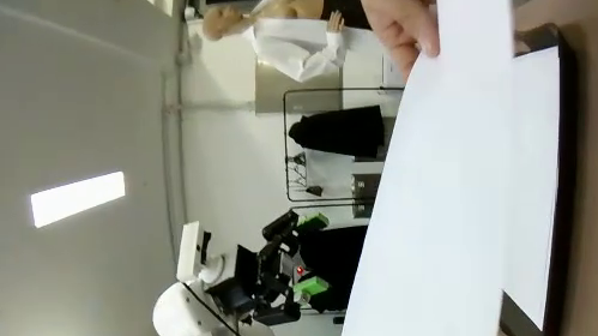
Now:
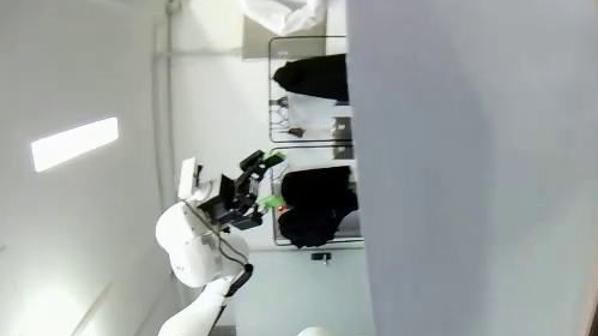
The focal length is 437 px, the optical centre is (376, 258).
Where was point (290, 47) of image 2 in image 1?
[305, 101]
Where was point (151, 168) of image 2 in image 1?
[162, 228]
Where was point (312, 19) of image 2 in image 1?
[333, 63]
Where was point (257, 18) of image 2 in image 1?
[272, 63]
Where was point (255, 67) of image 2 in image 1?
[270, 122]
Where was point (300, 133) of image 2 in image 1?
[318, 192]
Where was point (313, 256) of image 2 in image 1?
[335, 320]
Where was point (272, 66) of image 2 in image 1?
[288, 121]
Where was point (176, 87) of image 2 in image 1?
[188, 143]
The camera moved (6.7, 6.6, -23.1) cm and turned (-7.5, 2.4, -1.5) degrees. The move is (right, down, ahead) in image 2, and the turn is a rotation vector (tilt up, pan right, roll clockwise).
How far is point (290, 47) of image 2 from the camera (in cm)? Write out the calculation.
Match in image 1: (305, 101)
Lens distortion: too large to triangulate
Depth ≈ 376.4 cm
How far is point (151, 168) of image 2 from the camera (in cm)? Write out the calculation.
Match in image 1: (162, 228)
Lens distortion: too large to triangulate
Depth ≈ 364.1 cm
